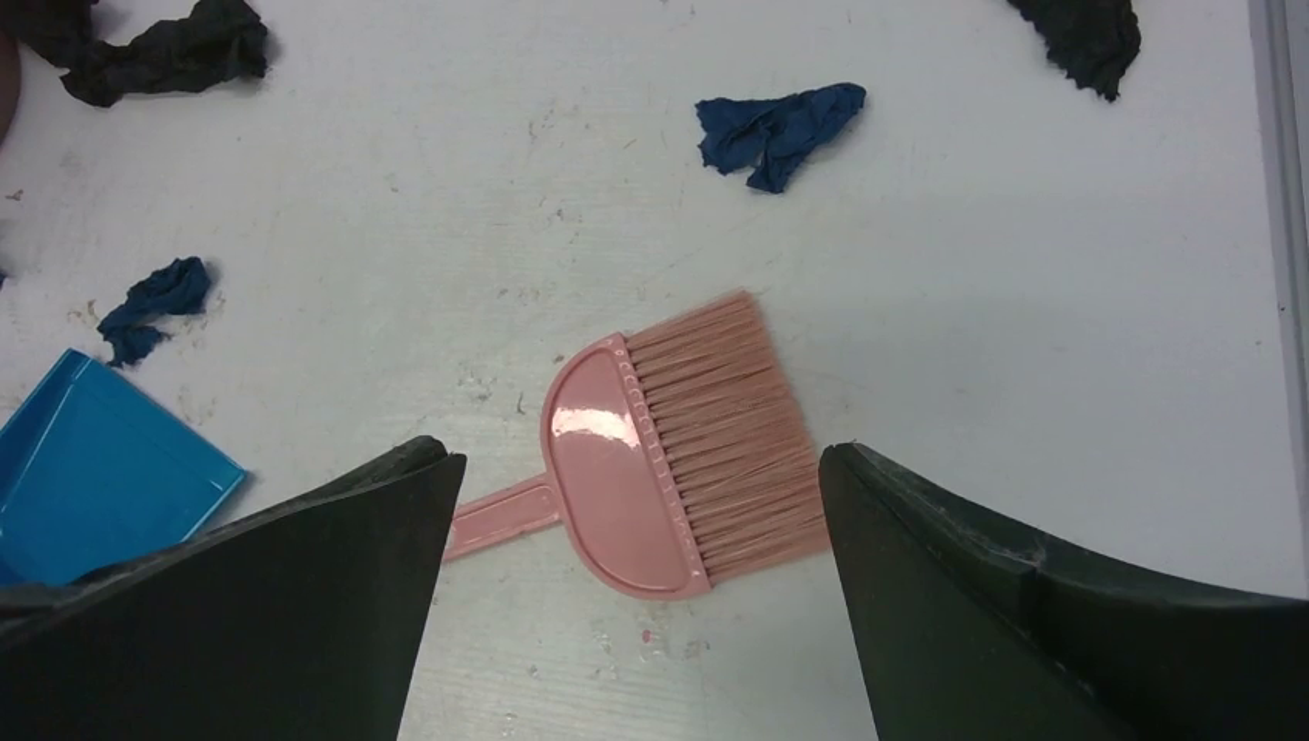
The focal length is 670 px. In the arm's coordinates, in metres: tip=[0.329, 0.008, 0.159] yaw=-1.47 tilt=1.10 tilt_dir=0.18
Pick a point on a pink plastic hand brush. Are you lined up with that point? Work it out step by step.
Pink plastic hand brush: pixel (672, 463)
Spot straight below the gripper: (693, 484)
Error right in the picture ~ -0.010 m
Error up in the picture ~ 0.009 m
Picture right, in the arm's axes = (cos(yaw), sin(yaw)) = (cos(-1.47), sin(-1.47)) = (0.101, -0.995)
Picture up, in the arm's axes = (-sin(yaw), cos(yaw)) = (0.995, 0.101)
Move = error right * picture right + error up * picture up = -0.010 * (0.101, -0.995) + 0.009 * (0.995, 0.101) = (0.008, 0.011) m
Target = tip + move = (0.329, 0.008) + (0.008, 0.011) = (0.337, 0.019) m
Distance to move = sqrt(0.008**2 + 0.011**2) = 0.014 m
Lined up (within 0.02 m)? 0.014 < 0.02, so yes
